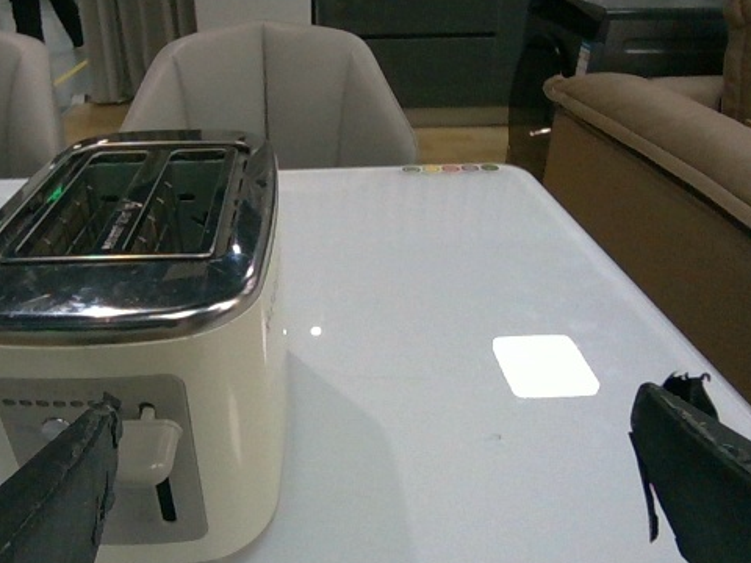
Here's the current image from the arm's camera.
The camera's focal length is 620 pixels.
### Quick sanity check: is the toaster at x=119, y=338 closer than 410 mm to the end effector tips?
Yes

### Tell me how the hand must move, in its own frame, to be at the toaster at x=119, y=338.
Left: 81 mm; down: 81 mm; forward: 126 mm

